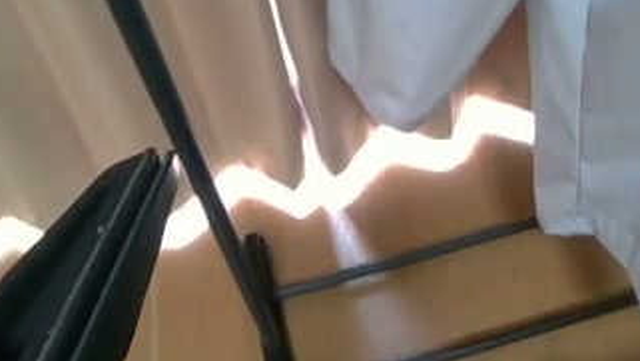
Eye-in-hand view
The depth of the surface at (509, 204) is 99.8 cm.
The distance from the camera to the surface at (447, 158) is 106.6 cm.
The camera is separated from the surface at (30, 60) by 87.1 cm.
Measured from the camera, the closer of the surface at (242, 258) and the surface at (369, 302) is the surface at (242, 258).
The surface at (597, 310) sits 87.0 cm from the camera.
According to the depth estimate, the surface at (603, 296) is 88.6 cm from the camera.
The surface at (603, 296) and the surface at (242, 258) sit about 51.9 cm from each other.
